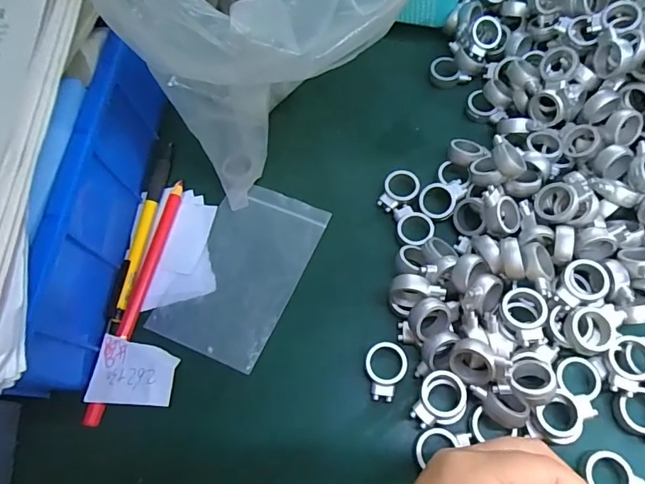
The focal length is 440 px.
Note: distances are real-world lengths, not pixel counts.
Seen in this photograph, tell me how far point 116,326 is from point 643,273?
0.333 metres

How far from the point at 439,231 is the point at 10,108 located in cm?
25.4

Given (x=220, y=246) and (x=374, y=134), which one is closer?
(x=220, y=246)

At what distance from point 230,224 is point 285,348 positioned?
0.325ft

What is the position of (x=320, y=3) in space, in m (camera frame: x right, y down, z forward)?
(-0.001, -0.124, 0.233)

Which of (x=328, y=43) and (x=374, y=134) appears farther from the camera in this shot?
(x=374, y=134)

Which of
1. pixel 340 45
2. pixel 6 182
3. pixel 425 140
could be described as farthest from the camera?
pixel 425 140

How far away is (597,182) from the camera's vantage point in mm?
282

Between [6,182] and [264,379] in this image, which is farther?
[264,379]

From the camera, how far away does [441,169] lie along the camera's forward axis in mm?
322

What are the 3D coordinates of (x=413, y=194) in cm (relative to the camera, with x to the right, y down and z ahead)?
(6.6, -3.5, 31.6)

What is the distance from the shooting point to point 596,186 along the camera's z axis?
28.2cm

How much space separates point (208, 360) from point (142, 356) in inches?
1.60

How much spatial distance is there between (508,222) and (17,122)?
286 mm

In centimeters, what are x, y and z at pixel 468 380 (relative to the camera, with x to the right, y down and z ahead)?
(8.6, 8.1, 25.7)

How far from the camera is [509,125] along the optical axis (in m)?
0.322

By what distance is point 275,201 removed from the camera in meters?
0.331

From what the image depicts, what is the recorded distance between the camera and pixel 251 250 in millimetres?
319

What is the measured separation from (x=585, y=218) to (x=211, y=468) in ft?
0.916

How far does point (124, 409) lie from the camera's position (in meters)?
0.285

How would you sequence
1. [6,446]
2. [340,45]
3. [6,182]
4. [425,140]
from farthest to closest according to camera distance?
[425,140], [6,446], [340,45], [6,182]

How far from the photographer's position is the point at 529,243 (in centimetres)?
26.9

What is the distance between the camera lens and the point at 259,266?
1.029 feet
